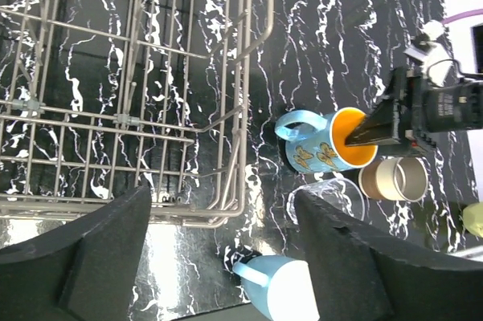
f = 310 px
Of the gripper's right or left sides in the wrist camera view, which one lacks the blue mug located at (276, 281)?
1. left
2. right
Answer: 1
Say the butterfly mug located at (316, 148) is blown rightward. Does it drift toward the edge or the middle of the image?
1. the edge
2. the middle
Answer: 1
